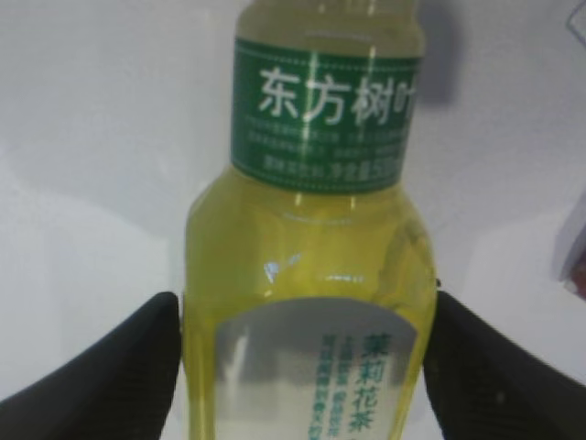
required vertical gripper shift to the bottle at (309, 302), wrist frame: 0.024 meters up
